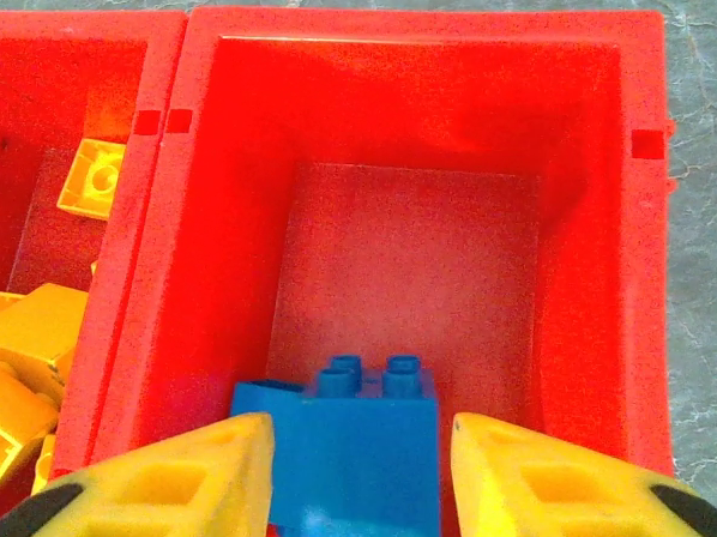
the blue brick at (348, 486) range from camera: 0.123 m
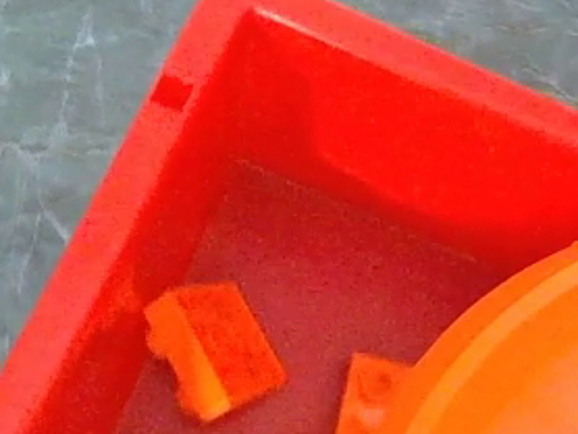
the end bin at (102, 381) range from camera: 0.181 m
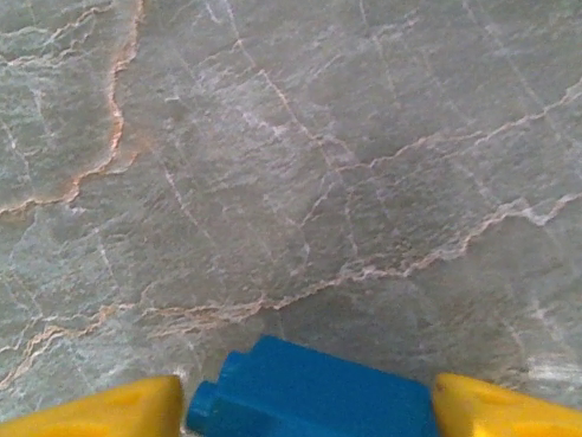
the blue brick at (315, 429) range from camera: 0.074 m
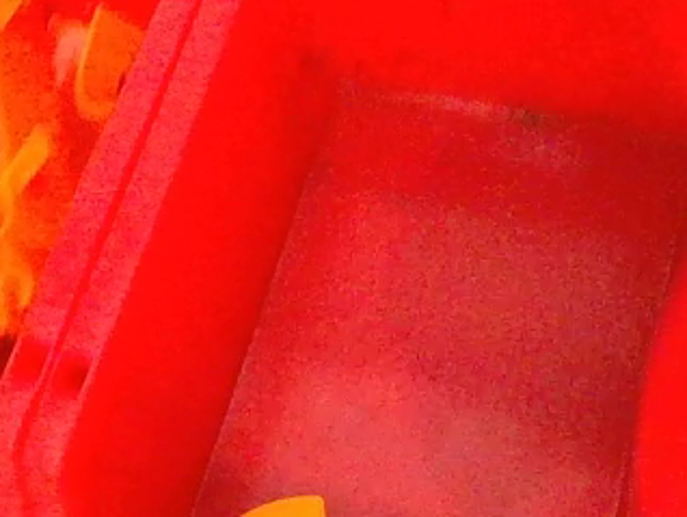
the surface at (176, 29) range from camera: 0.177 m
